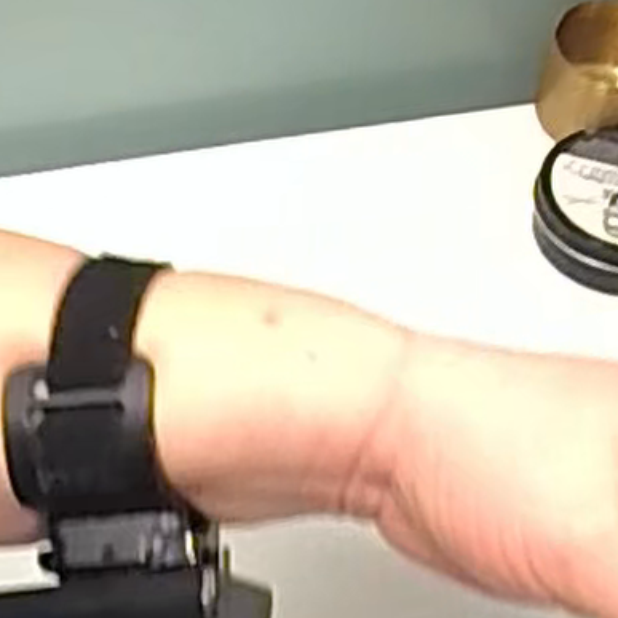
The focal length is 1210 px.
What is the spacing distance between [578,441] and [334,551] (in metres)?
0.276

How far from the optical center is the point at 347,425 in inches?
10.97

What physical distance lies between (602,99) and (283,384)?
37.9 cm

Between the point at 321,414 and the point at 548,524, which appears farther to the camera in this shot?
the point at 321,414

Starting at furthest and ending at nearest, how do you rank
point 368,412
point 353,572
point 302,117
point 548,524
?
point 302,117 > point 353,572 > point 368,412 > point 548,524

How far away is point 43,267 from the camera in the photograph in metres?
0.299

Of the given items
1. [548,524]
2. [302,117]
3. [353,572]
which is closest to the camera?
[548,524]

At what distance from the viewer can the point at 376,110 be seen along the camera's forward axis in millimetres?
623

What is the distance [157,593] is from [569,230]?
323 mm

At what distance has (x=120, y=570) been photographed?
0.298m

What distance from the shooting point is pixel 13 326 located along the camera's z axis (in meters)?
0.290

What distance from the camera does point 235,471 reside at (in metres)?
0.291

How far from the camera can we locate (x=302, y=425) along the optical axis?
0.281m

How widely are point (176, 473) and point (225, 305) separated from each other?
0.137ft

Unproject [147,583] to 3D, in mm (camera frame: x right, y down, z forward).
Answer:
(-37, 64, 291)

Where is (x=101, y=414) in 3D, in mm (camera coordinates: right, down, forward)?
(-47, 24, 284)

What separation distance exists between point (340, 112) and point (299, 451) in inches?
14.26

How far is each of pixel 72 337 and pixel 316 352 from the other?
0.193ft

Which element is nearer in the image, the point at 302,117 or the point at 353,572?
the point at 353,572

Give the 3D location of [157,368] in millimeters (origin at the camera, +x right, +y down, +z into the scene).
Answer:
(-35, 14, 287)

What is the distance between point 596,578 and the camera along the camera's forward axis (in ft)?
0.816

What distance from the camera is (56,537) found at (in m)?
0.302
